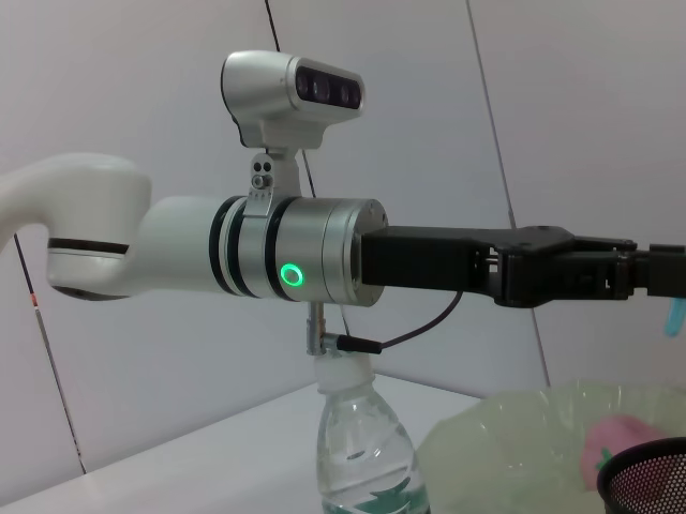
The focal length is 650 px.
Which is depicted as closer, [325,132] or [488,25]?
[488,25]

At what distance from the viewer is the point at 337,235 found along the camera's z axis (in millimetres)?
319

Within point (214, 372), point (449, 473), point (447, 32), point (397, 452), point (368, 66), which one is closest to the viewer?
point (397, 452)

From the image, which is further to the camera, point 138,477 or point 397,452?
point 138,477

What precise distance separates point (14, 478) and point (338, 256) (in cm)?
69.2

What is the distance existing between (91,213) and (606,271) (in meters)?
0.28

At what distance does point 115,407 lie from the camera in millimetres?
859

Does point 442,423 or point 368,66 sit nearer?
point 442,423

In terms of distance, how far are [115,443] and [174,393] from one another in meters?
0.10

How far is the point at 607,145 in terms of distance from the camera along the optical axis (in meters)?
0.53

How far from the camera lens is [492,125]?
2.057 feet

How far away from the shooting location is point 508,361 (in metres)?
0.70

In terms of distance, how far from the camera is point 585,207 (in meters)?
0.56

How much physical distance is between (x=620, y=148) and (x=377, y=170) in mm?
350

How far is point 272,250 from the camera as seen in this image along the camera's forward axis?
13.06 inches

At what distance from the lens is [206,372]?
914 millimetres

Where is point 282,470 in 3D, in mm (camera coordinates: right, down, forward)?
(-72, 226, 691)

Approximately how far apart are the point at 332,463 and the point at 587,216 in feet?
1.07

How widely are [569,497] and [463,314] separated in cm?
28.6

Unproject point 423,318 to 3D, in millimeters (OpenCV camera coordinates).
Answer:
(93, 77, 820)

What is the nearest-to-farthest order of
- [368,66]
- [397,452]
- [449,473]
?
[397,452] < [449,473] < [368,66]

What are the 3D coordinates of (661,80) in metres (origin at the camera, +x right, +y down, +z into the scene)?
(0.224, -0.128, 0.472)

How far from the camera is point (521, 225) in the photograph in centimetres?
63.0
